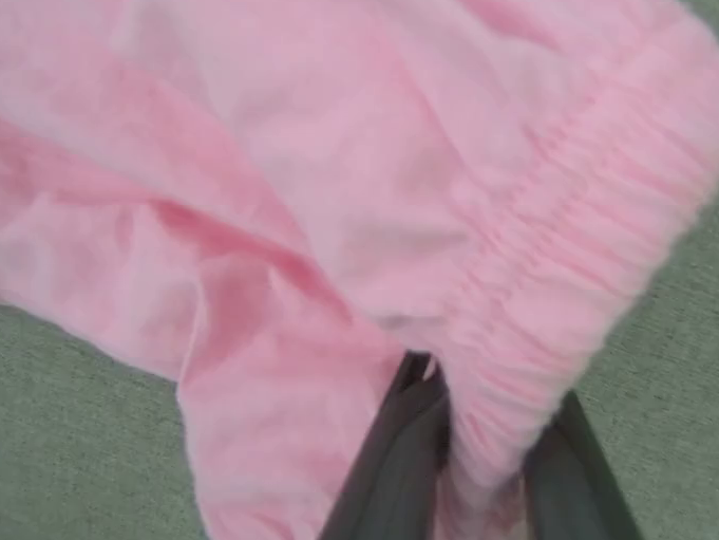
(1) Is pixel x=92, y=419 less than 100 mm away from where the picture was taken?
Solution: nope
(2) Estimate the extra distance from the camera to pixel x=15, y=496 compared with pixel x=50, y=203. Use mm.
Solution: 47 mm
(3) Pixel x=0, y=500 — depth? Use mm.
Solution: 213 mm
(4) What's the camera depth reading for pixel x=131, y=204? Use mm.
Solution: 161 mm
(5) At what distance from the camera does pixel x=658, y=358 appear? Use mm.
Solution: 158 mm
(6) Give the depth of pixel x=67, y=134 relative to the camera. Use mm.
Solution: 159 mm
